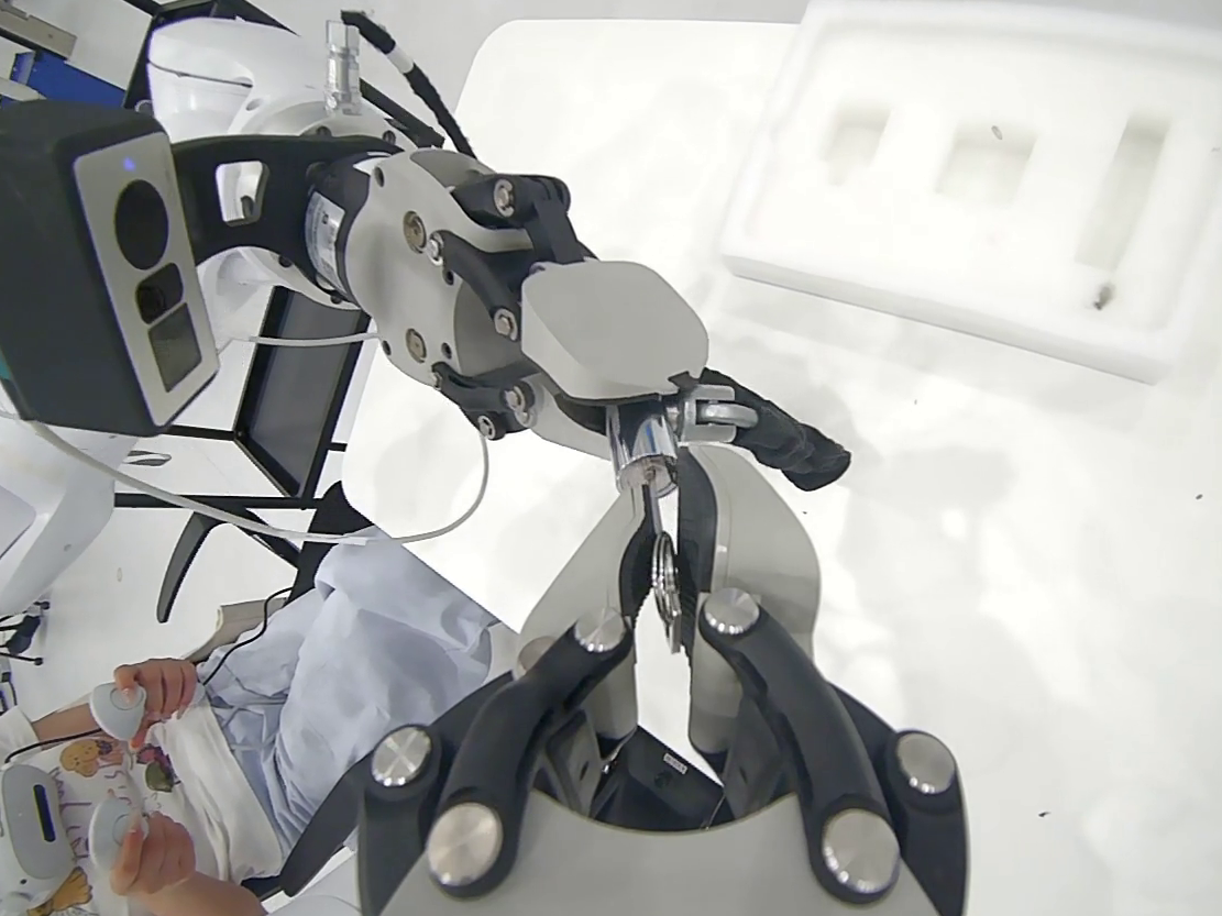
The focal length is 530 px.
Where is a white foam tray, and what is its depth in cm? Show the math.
Position in the image: (1030, 177)
Edge pixels: (955, 328), (1038, 8)
Size in the image = √((1038 - 955)² + (328 - 8)²) = 331 px
Physical size ≈ 21.1 cm
Depth = focal length × physical size / size in the image = 530 × 21.1 / 331 = 33.8 cm
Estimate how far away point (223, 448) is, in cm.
184.5
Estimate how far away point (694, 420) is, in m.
0.152
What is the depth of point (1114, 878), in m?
0.308
